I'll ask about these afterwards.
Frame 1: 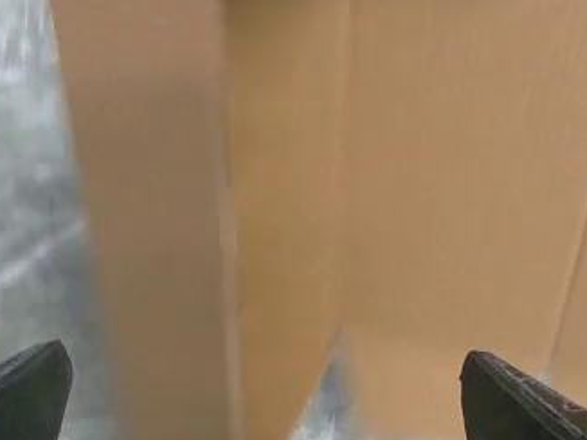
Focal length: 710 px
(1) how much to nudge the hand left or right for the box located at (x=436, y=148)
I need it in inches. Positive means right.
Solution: 2.2
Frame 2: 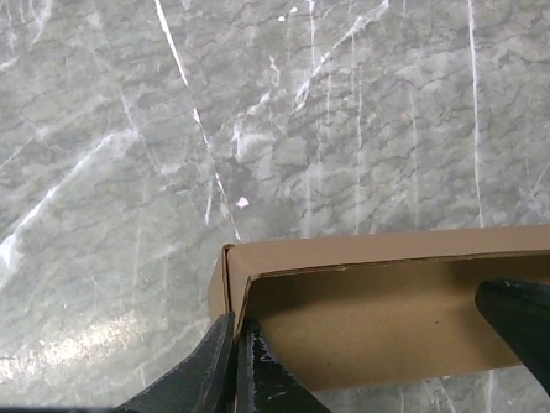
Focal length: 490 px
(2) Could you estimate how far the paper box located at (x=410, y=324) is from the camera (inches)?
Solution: 6.6
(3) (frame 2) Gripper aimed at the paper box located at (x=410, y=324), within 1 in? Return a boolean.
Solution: false
